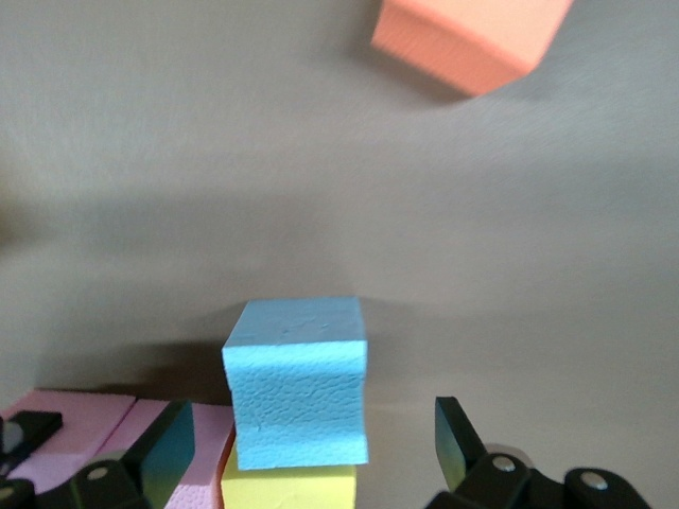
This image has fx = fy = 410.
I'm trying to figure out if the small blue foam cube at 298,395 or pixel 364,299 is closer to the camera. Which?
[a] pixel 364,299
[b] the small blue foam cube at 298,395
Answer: [b]
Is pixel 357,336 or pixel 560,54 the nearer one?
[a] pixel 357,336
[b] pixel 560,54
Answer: [a]
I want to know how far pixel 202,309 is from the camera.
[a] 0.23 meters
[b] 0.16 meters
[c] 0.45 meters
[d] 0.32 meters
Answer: [a]
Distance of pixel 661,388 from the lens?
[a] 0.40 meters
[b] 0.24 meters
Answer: [b]
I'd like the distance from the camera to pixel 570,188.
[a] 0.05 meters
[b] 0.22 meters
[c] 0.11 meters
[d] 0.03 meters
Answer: [b]
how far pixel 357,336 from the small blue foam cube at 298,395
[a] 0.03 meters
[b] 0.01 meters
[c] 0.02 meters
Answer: [a]
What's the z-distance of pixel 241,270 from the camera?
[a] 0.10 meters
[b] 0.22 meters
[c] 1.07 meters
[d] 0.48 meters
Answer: [b]
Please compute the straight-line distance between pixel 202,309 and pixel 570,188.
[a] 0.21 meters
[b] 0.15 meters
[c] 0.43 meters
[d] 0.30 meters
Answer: [a]
